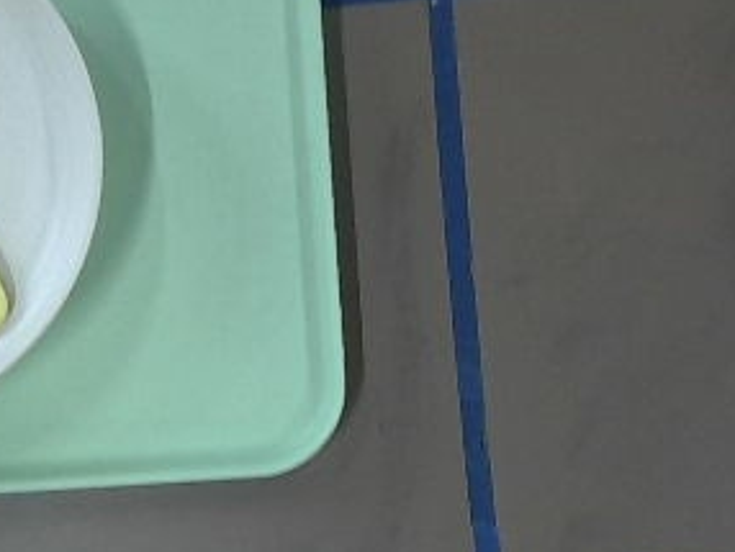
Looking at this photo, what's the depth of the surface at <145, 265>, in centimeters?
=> About 47.3 cm.
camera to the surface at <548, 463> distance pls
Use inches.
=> The surface at <548, 463> sits about 18.5 in away.
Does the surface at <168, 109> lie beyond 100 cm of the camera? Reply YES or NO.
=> NO
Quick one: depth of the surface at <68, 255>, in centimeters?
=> Around 47.1 cm.
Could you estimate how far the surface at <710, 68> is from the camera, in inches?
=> Estimated at 18.6 in.
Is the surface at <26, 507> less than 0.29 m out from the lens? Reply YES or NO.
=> NO
